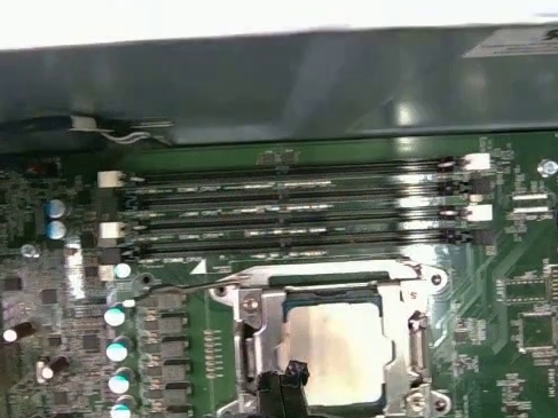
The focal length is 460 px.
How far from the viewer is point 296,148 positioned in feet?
0.66

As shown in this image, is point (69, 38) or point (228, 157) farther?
point (228, 157)

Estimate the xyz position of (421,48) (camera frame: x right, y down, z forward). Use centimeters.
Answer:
(2.9, -3.3, 9.5)

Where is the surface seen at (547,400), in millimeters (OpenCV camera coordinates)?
(121, 87, 210)

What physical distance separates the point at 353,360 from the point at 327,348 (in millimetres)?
12

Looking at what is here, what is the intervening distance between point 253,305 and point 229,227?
35 mm

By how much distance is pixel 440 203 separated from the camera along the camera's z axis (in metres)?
0.20

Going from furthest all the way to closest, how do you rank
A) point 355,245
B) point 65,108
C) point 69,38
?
point 355,245 > point 65,108 > point 69,38

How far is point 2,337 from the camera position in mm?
191

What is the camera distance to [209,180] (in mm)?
197

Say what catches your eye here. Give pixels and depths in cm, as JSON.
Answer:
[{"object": "cpu", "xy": [339, 330], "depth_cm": 19.4}]

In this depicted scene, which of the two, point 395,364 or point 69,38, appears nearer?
point 69,38

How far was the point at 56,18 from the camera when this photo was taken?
0.05 m

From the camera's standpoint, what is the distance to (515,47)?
0.10 m

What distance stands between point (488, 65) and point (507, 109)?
0.223 feet

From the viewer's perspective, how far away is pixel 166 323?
191 millimetres

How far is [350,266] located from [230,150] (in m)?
0.07

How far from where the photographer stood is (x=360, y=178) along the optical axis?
0.20 metres
